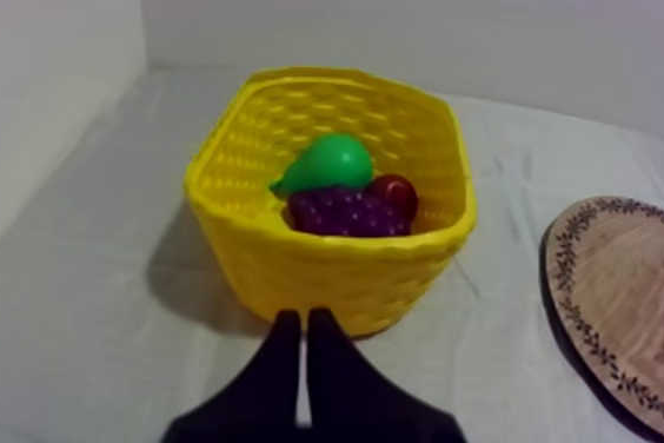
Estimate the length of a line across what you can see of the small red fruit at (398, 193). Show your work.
Actual size: about 4.4 cm
Edges: (376, 178), (417, 206)
Size in pixels = sqrt((417 - 376)^2 + (206 - 178)^2) = 50 px
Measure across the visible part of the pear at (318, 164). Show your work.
Actual size: about 7.8 cm
Edges: (286, 169), (370, 157)
Size in pixels = sqrt((370 - 286)^2 + (169 - 157)^2) = 85 px
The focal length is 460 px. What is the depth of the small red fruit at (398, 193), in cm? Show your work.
Distance = focal length * actual size / size in pixels = 460 * 4.4 / 50 = 40.5 cm
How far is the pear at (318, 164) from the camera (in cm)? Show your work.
Distance = focal length * actual size / size in pixels = 460 * 7.8 / 85 = 42.2 cm
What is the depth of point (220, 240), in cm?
26.4
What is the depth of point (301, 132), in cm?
42.7
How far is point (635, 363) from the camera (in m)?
0.28
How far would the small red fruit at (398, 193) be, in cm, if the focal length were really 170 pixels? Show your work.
Distance = focal length * actual size / size in pixels = 170 * 4.4 / 50 = 15.0 cm
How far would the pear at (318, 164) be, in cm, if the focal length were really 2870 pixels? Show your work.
Distance = focal length * actual size / size in pixels = 2870 * 7.8 / 85 = 263.4 cm
